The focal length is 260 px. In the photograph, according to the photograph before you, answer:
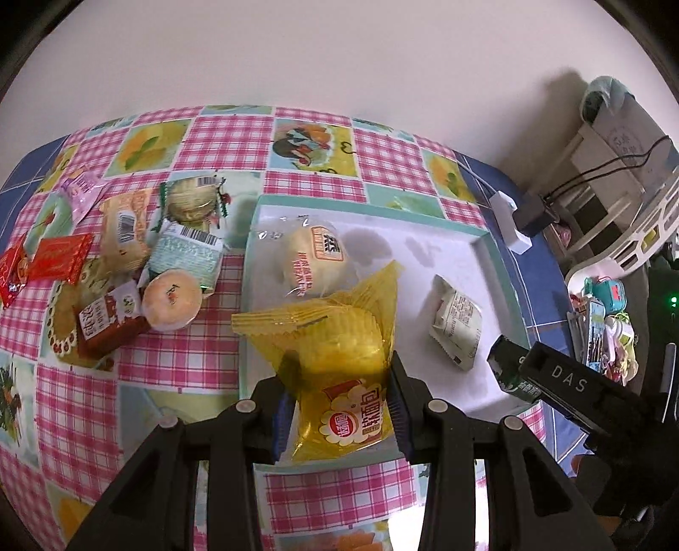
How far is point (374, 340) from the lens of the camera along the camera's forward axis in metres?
0.097

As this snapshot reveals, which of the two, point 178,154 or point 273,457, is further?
point 178,154

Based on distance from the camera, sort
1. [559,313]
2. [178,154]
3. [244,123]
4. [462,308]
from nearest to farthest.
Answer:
[462,308] → [178,154] → [244,123] → [559,313]

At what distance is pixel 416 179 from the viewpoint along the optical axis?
1.166 ft

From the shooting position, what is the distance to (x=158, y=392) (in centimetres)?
15.6

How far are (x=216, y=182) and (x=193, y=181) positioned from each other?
2.5 cm

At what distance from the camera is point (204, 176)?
25.6 cm

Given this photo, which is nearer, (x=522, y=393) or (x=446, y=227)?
(x=522, y=393)

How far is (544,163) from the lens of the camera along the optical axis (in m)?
0.460

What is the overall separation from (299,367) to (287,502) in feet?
0.464

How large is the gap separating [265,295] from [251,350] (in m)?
0.049

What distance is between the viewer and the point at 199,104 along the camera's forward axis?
30.1 centimetres

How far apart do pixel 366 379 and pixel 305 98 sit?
0.425 m

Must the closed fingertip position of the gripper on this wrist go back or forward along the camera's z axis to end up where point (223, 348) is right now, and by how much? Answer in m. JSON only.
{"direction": "forward", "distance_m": 0.057}

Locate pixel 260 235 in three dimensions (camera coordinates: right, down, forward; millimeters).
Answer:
(-66, -47, 211)

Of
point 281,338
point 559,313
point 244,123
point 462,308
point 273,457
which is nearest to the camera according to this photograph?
point 273,457

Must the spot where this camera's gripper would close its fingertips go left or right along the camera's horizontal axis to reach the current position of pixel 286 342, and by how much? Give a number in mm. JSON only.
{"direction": "left", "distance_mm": 19}

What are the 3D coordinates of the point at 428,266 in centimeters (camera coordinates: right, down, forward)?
(10.0, -2.7, 27.7)

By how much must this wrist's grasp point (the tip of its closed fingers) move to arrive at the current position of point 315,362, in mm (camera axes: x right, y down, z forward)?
(-8, -9, -40)

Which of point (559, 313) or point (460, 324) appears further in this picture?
point (559, 313)

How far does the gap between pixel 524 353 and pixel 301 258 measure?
0.169 meters

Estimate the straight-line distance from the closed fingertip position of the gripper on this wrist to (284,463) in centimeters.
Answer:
9.4

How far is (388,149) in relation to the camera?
361 mm

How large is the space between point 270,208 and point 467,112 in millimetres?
430

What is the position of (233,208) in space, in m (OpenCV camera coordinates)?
(-0.110, -0.086, 0.248)

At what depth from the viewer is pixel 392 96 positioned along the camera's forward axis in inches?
13.53

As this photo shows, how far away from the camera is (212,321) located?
19.5cm
